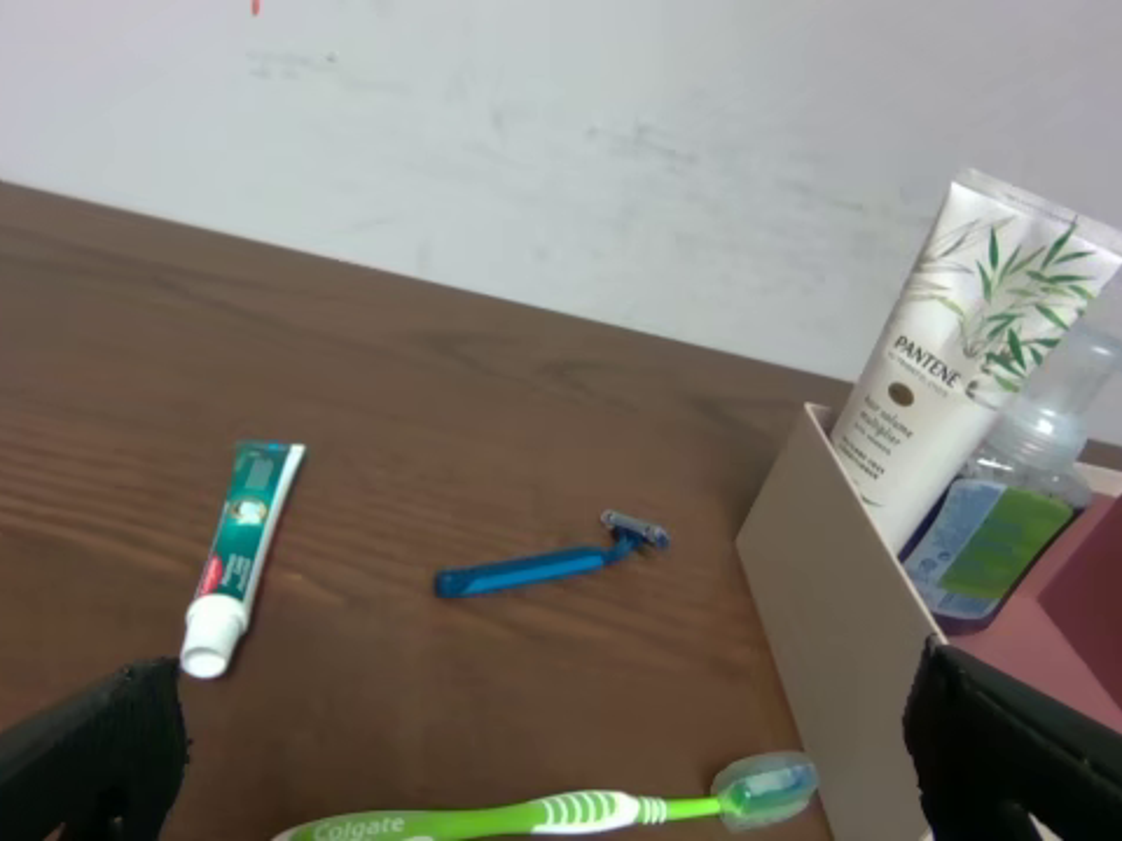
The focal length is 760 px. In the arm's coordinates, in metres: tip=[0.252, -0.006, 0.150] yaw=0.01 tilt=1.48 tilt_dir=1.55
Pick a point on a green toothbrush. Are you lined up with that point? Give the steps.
Green toothbrush: at (767, 783)
Where the gripper would land if it went straight down: below the picture
Offset right in the picture ~ 0.127 m
Offset up in the picture ~ 0.097 m
Picture right, in the arm's axes = (cos(yaw), sin(yaw)) = (cos(0.01), sin(0.01)) = (1.000, 0.010)
Picture up, in the arm's axes = (-sin(yaw), cos(yaw)) = (-0.010, 1.000)
Move = offset right * picture right + offset up * picture up = 0.127 * (1.000, 0.010) + 0.097 * (-0.010, 1.000) = (0.126, 0.098) m
Goal = tip + move = (0.252, -0.006) + (0.126, 0.098) = (0.378, 0.092) m
Distance to move = sqrt(0.126**2 + 0.098**2) = 0.160 m
Lined up (within 0.02 m)? 0.160 >= 0.02, so no
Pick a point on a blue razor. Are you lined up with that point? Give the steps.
Blue razor: at (569, 561)
Where the gripper would land if it went straight down: below the picture
Offset right in the picture ~ 0.061 m
Offset up in the picture ~ 0.206 m
Picture right, in the arm's axes = (cos(yaw), sin(yaw)) = (cos(0.01), sin(0.01)) = (1.000, 0.010)
Picture up, in the arm's axes = (-sin(yaw), cos(yaw)) = (-0.010, 1.000)
Move = offset right * picture right + offset up * picture up = 0.061 * (1.000, 0.010) + 0.206 * (-0.010, 1.000) = (0.059, 0.207) m
Goal = tip + move = (0.252, -0.006) + (0.059, 0.207) = (0.311, 0.201) m
Distance to move = sqrt(0.059**2 + 0.207**2) = 0.215 m
Lined up (within 0.02 m)? 0.215 >= 0.02, so no
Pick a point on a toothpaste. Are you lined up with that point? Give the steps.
Toothpaste: at (269, 459)
Where the gripper would land if it went straight down: below the picture
Offset right in the picture ~ -0.085 m
Offset up in the picture ~ 0.230 m
Picture right, in the arm's axes = (cos(yaw), sin(yaw)) = (cos(0.01), sin(0.01)) = (1.000, 0.010)
Picture up, in the arm's axes = (-sin(yaw), cos(yaw)) = (-0.010, 1.000)
Move = offset right * picture right + offset up * picture up = -0.085 * (1.000, 0.010) + 0.230 * (-0.010, 1.000) = (-0.087, 0.229) m
Goal = tip + move = (0.252, -0.006) + (-0.087, 0.229) = (0.165, 0.223) m
Distance to move = sqrt((-0.087)**2 + 0.229**2) = 0.245 m
Lined up (within 0.02 m)? 0.245 >= 0.02, so no
